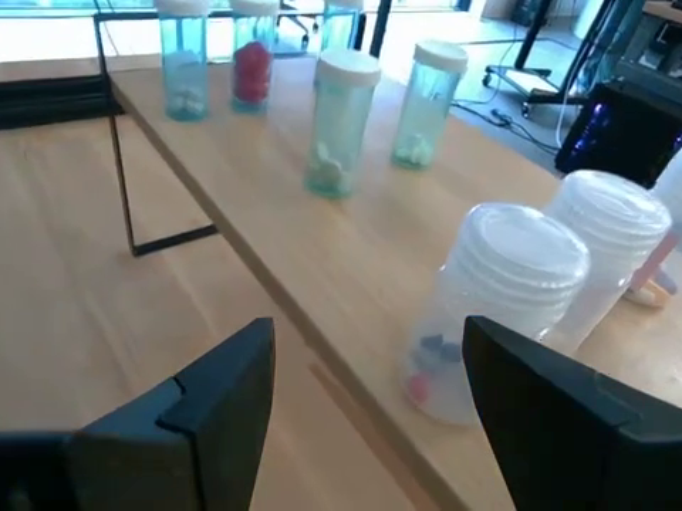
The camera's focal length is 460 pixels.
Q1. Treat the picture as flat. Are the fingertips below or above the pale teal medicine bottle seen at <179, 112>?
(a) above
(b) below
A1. (b)

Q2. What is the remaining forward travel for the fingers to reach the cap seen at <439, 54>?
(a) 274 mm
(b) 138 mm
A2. (b)

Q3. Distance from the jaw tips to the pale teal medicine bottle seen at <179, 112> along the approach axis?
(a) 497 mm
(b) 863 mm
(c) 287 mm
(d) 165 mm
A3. (d)

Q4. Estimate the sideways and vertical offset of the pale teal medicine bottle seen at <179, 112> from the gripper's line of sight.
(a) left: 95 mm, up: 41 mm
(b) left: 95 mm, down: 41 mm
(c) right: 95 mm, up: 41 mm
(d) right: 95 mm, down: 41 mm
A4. (a)

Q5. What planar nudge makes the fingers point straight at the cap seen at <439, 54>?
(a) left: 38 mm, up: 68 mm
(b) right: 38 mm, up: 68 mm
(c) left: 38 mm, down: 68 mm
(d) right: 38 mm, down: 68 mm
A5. (b)

